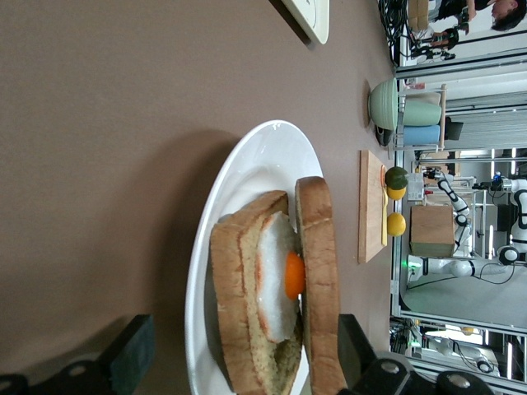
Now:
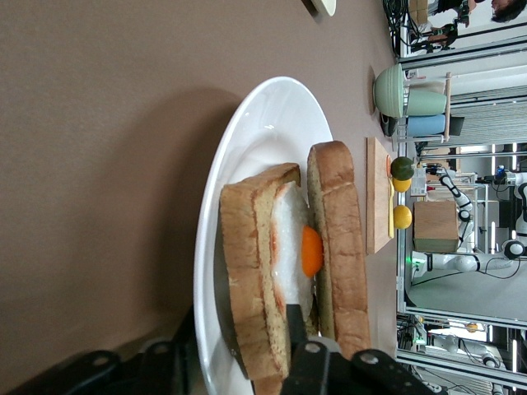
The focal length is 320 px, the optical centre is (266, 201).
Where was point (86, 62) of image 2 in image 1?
[97, 130]
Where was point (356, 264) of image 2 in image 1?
[331, 293]
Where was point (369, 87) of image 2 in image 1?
[364, 101]
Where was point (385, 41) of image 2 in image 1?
[382, 52]
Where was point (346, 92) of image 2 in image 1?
[339, 110]
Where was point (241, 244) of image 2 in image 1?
[228, 277]
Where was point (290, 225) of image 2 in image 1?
[274, 254]
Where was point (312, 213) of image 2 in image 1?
[298, 238]
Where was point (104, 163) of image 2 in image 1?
[110, 213]
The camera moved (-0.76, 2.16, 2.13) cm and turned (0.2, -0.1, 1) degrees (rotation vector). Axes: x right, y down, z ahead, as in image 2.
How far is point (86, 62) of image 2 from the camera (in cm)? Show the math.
Match in image 1: (97, 130)
Lens distortion: small
Corrected for the turn = (97, 130) rotated by (-0.2, 0.1, -1) degrees = (97, 134)
Shift in y = 134 - 62 = 72 px
Pixels from centre = 134 - 201 = -67 px
Depth = (focal length × move down - pixels from centre × move ahead) / shift = (320 × 2.16 - (-67) × 2.13) / 72 = (691.2 - (-142.71)) / 72 = 833.91 / 72 = 11.6 cm
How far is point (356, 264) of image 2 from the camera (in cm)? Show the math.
Match in image 1: (331, 293)
Lens distortion: small
Corrected for the turn = (331, 293) rotated by (-0.2, 0.1, -1) degrees = (333, 293)
Shift in y = 293 - 264 = 29 px
Pixels from centre = 293 - 201 = 92 px
Depth = (focal length × move down - pixels from centre × move ahead) / shift = (320 × 2.16 - 92 × 2.13) / 29 = (691.2 - 195.96) / 29 = 495.24 / 29 = 17.1 cm
